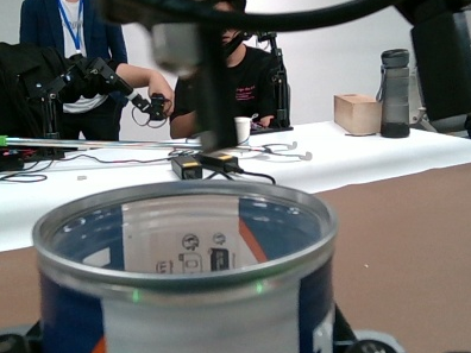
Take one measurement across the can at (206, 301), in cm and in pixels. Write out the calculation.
Actual size ≈ 6.6 cm
Edge pixels: (42, 301), (333, 301)
Apparent size = 333 - 42 = 291 px
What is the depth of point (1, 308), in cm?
46.5
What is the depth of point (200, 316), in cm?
8.7
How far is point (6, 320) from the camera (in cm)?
44.4
